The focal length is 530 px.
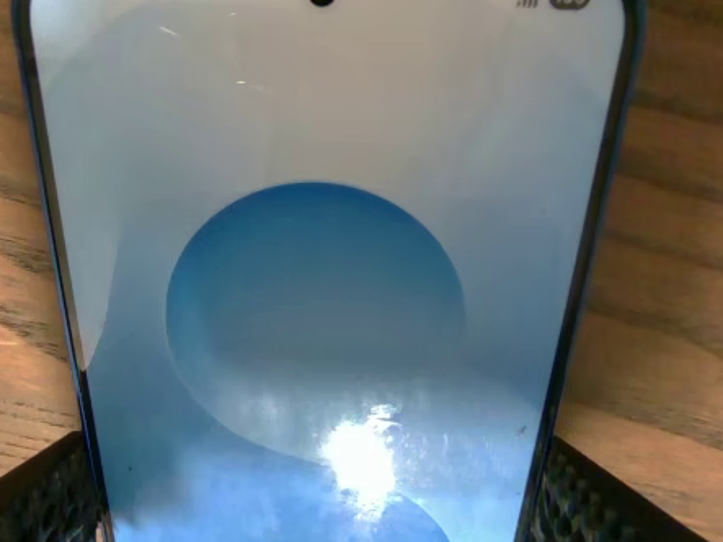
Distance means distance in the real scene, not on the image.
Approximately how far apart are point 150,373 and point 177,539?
33mm

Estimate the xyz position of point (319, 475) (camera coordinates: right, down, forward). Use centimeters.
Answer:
(-0.7, 3.4, 8.6)

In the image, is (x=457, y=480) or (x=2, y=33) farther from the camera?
(x=457, y=480)

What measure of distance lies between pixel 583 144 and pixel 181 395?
0.220 ft

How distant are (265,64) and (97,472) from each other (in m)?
0.071

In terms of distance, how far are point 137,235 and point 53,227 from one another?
14 mm

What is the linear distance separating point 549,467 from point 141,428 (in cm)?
6.6

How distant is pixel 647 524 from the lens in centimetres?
6.5

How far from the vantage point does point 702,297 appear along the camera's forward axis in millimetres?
89

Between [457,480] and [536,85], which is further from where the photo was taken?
[457,480]

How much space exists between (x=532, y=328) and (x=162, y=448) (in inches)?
2.39

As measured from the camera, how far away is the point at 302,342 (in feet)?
0.256

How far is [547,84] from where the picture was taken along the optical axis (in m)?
0.067

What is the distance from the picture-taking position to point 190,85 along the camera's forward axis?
65 millimetres

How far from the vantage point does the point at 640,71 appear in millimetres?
75

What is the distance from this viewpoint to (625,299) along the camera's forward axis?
0.088 meters

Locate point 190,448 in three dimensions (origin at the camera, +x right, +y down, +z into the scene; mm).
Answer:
(-28, 29, 83)

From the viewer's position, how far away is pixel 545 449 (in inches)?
3.46

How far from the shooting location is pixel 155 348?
77mm

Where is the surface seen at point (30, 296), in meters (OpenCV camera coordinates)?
(-0.054, 0.004, 0.081)
